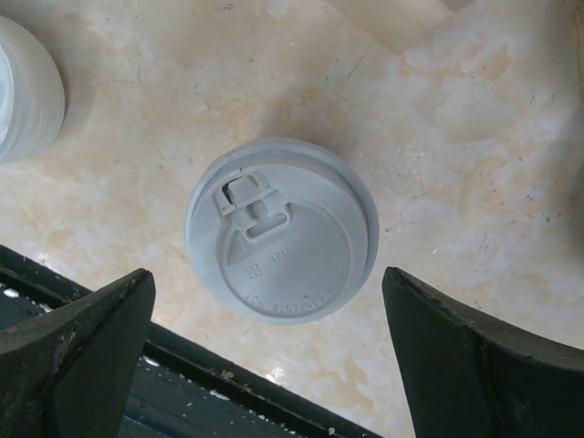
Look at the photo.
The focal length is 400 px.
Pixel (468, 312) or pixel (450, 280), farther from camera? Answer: Pixel (450, 280).
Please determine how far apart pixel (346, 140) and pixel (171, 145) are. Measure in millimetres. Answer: Roughly 118mm.
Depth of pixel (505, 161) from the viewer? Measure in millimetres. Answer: Roughly 257mm.
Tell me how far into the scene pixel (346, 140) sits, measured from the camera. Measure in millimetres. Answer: Roughly 259mm.
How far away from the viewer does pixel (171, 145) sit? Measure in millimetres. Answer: Roughly 266mm.
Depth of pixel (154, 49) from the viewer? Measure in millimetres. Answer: Roughly 248mm.
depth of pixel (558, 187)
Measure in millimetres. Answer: Roughly 260mm.
